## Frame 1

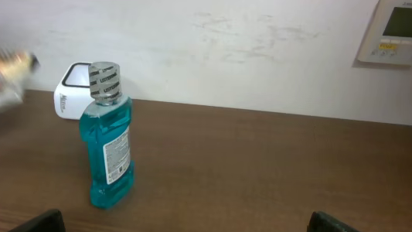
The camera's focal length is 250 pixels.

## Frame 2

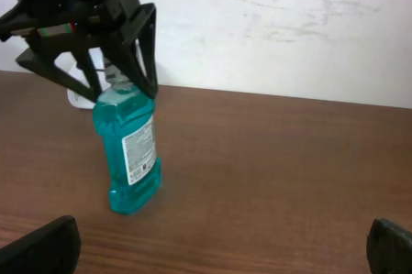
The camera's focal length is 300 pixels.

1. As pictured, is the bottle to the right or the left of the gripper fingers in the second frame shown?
left
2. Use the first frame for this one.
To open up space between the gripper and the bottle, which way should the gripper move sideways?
right
